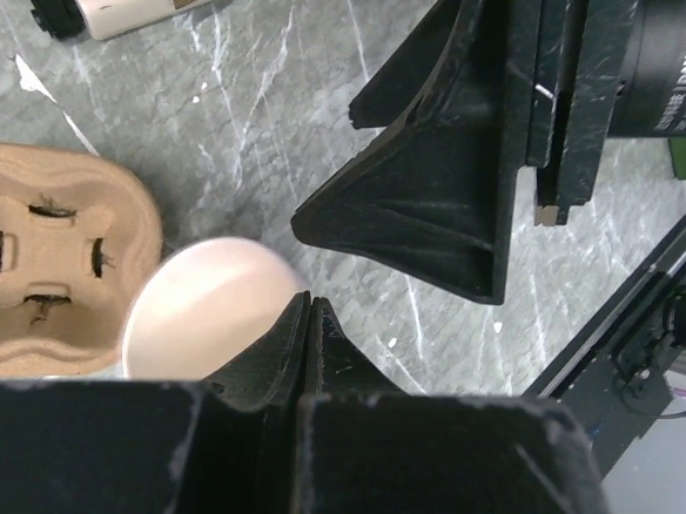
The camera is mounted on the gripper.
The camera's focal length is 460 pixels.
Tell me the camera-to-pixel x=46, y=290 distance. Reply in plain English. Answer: The camera is 9.3 inches from pixel x=46, y=290.
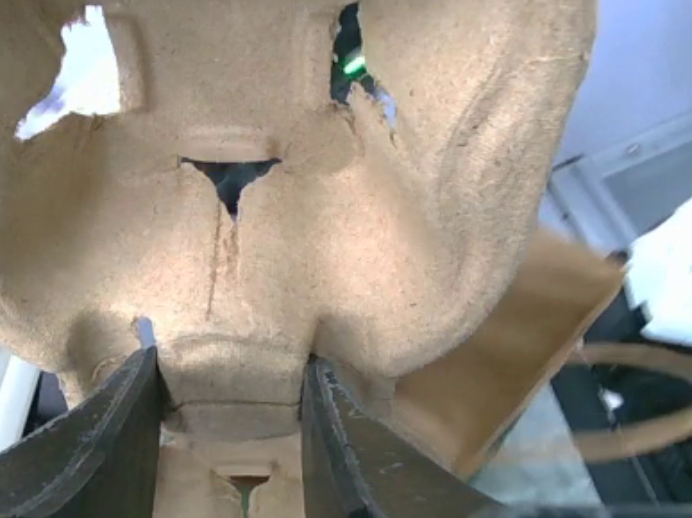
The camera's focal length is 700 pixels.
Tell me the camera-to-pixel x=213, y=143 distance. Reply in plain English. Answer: The camera is 5.4 inches from pixel x=213, y=143.
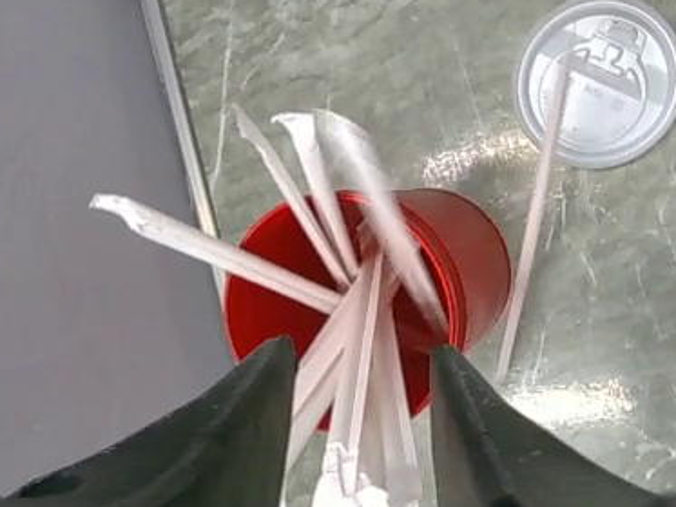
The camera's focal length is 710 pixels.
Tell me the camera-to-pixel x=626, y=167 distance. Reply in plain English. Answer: The camera is 15.5 inches from pixel x=626, y=167.
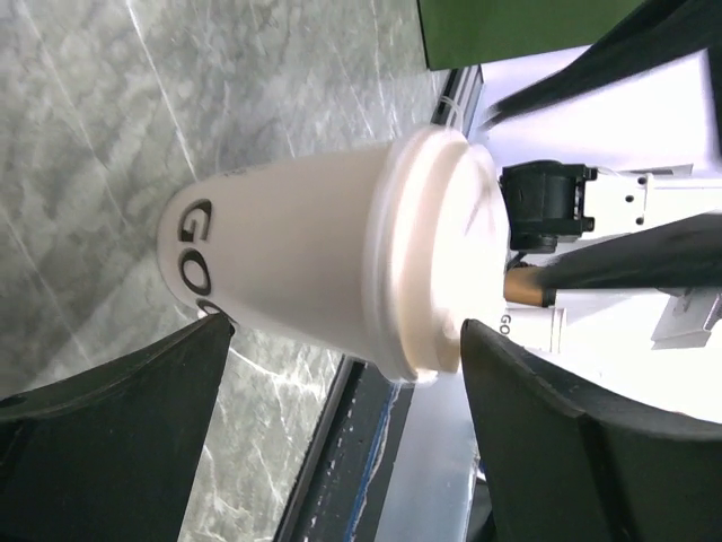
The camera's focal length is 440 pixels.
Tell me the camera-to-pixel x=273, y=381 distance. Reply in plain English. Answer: The camera is 10.1 inches from pixel x=273, y=381.
